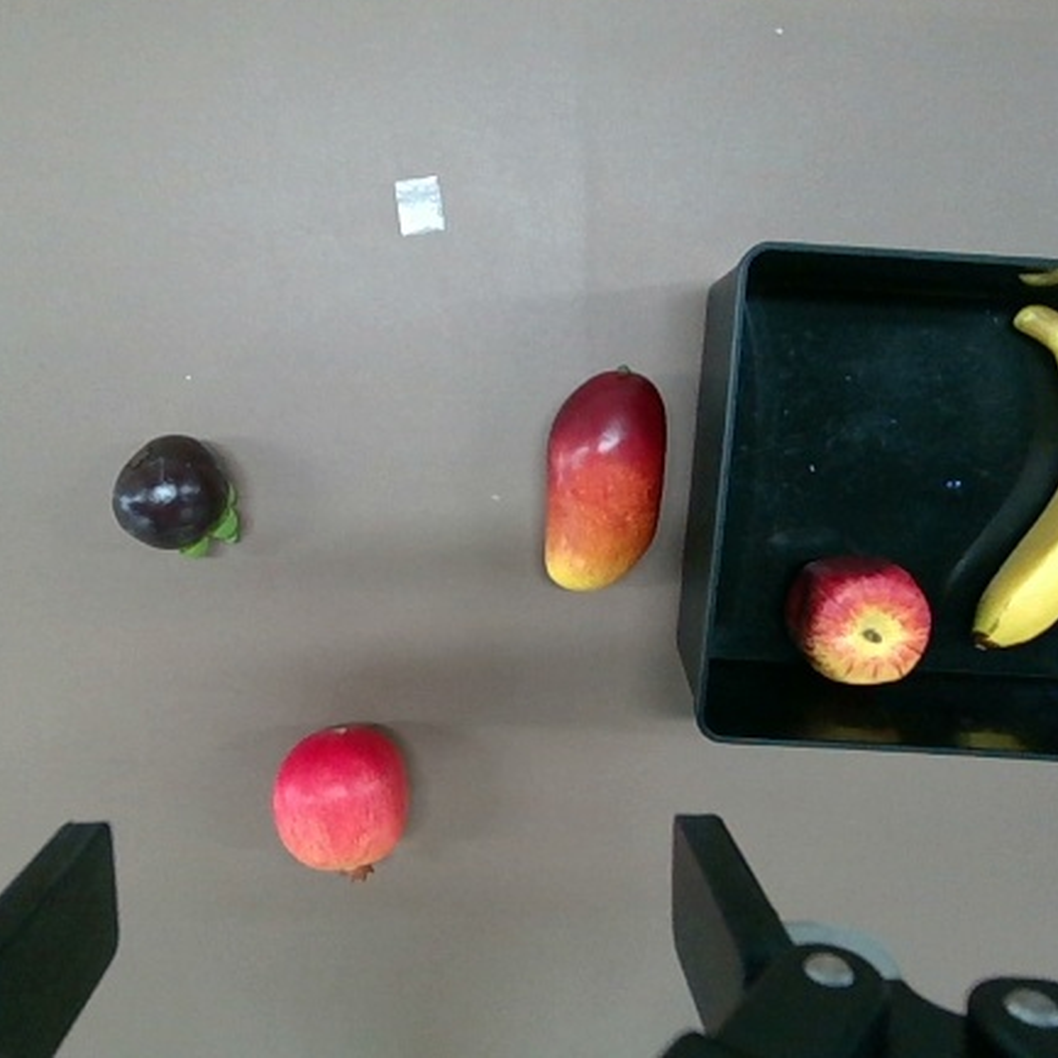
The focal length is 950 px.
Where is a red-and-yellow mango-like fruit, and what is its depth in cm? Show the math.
Location: (607, 433)
Opposite edges: (603, 588), (609, 373)
Size in the image = √((609 - 603)² + (588 - 373)²) = 215 px
Real size ≈ 11.5 cm
Distance = focal length × real size / size in the image = 950 × 11.5 / 215 = 50.8 cm
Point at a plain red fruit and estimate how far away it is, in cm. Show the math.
Location: (340, 788)
Opposite edges: (321, 867), (362, 724)
Size in the image = √((362 - 321)² + (867 - 724)²) = 149 px
Real size ≈ 7.9 cm
Distance = focal length × real size / size in the image = 950 × 7.9 / 149 = 50.4 cm
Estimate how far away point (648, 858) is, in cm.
58.2
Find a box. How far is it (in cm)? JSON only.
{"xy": [878, 411], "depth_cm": 53.8}
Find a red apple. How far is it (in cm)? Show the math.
Location: (856, 612)
Opposite edges: (788, 619), (929, 619)
Size in the image = 929 - 788 = 141 px
Real size ≈ 7.1 cm
Distance = focal length × real size / size in the image = 950 × 7.1 / 141 = 47.8 cm
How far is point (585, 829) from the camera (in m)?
0.580
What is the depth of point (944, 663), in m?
0.559
